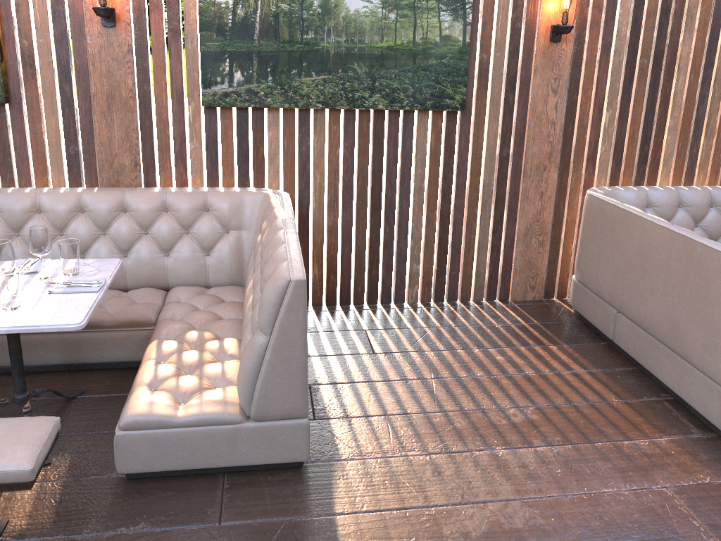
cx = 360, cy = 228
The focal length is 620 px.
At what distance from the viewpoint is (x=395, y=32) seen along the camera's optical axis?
3.80m

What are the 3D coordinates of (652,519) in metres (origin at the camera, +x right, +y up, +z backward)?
(1.12, -1.11, -2.39)

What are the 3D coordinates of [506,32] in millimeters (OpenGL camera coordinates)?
(931, 1251, -3971)

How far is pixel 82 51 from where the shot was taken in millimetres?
3629

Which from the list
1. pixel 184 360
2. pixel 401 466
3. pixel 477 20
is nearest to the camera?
pixel 401 466

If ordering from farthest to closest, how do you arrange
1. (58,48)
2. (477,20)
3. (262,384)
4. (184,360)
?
(477,20) > (58,48) > (184,360) > (262,384)

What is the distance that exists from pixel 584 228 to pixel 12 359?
11.0ft

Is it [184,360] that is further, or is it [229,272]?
[229,272]

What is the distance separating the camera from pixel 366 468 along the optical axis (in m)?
2.63

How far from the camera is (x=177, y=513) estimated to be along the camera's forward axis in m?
2.34

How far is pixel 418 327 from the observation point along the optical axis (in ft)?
13.1

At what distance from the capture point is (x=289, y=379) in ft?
8.10

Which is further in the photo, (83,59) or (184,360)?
(83,59)

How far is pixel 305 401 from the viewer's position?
8.24ft

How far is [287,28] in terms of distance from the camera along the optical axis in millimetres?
3702

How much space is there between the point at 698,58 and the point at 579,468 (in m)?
2.99

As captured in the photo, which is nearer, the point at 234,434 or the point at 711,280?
the point at 234,434

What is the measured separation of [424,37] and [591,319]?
2.08 metres

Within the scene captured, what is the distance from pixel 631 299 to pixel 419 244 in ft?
4.52

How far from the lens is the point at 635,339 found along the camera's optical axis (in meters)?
3.53

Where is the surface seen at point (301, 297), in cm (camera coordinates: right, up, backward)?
(-23, -26, -238)

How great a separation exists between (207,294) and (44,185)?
4.05ft

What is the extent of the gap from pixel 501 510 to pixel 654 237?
1.76m
